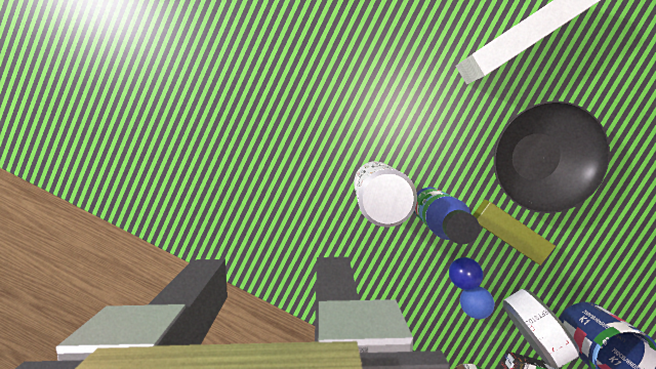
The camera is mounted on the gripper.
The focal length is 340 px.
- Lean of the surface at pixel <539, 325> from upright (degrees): 51°
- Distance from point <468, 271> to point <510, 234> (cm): 7.1 centimetres
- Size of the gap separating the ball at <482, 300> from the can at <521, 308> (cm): 1.1 centimetres
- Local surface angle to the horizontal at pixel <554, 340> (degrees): 13°
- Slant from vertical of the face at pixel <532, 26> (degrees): 90°
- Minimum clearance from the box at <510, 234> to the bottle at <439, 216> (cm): 3.3 centimetres
